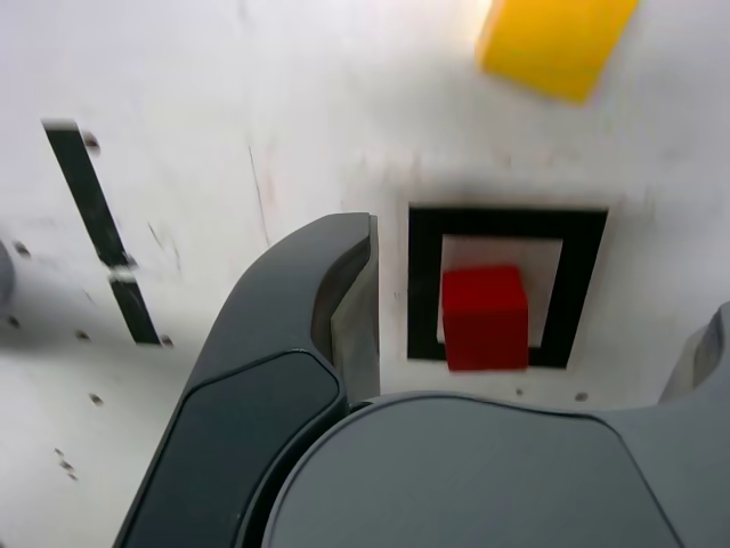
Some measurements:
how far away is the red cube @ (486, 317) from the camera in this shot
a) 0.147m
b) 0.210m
b)
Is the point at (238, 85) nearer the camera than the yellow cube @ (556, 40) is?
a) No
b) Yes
a)
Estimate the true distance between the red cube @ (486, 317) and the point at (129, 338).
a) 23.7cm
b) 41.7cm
a)
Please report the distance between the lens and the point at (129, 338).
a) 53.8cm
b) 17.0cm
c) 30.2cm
c)
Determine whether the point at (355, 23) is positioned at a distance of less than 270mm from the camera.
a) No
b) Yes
b)
